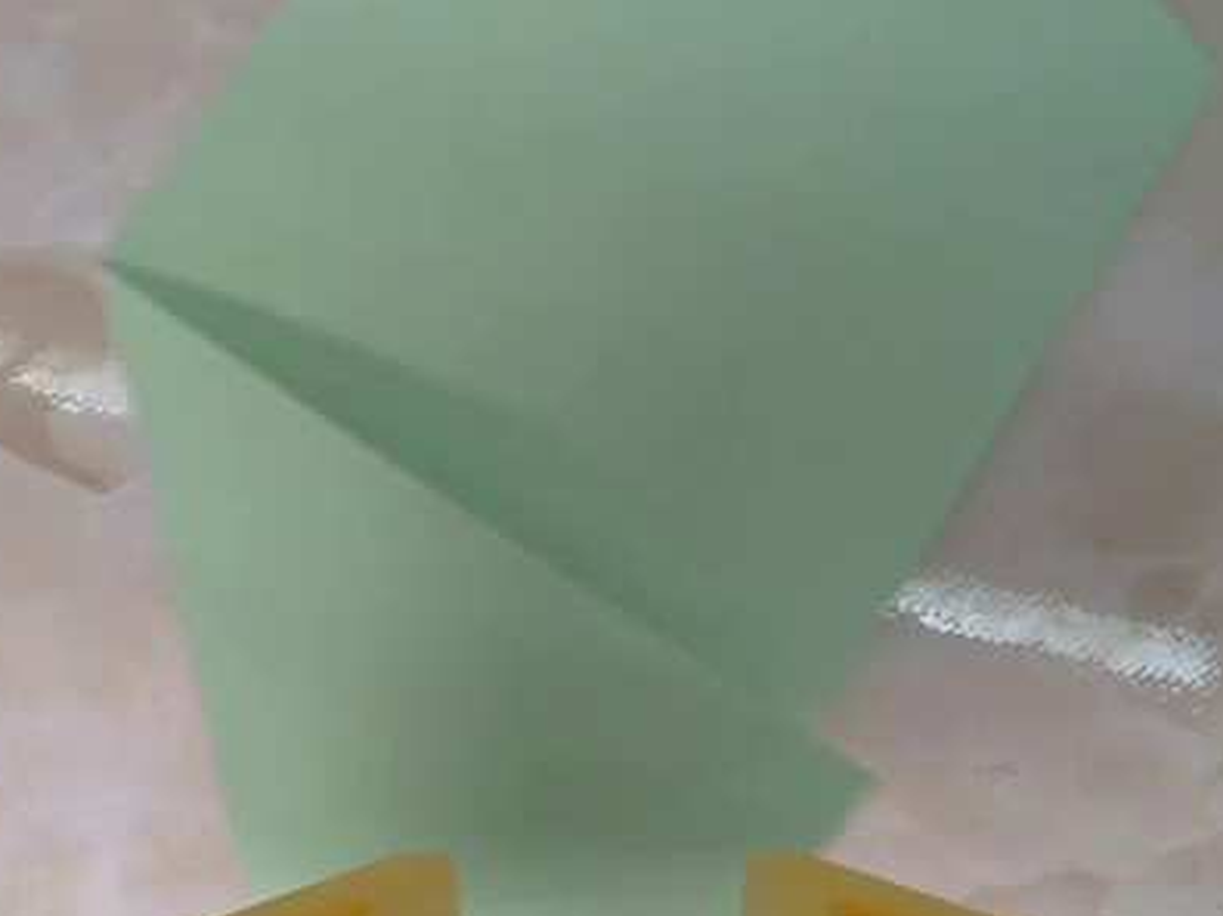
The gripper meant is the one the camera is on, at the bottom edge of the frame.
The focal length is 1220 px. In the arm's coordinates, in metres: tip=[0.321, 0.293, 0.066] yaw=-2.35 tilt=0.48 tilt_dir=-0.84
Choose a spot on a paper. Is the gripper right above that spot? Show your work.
Paper: pixel (614, 261)
Where the gripper would land: (587, 755)
Gap right in the picture ≈ 0.004 m
Gap up in the picture ≈ 0.060 m
Picture right, in the arm's axes = (cos(yaw), sin(yaw)) = (cos(-2.35), sin(-2.35)) = (-0.703, -0.711)
Picture up, in the arm's axes = (-sin(yaw), cos(yaw)) = (0.711, -0.703)
Move = gap right × picture right + gap up × picture up = 0.004 × (-0.703, -0.711) + 0.060 × (0.711, -0.703) = (0.040, -0.045) m
New position = tip + move = (0.321, 0.293) + (0.040, -0.045) = (0.361, 0.248) m
Distance to move = √(0.040² + (-0.045)²) = 0.060 m
Lined up (within 0.02 m)? 0.060 ≥ 0.02, so no
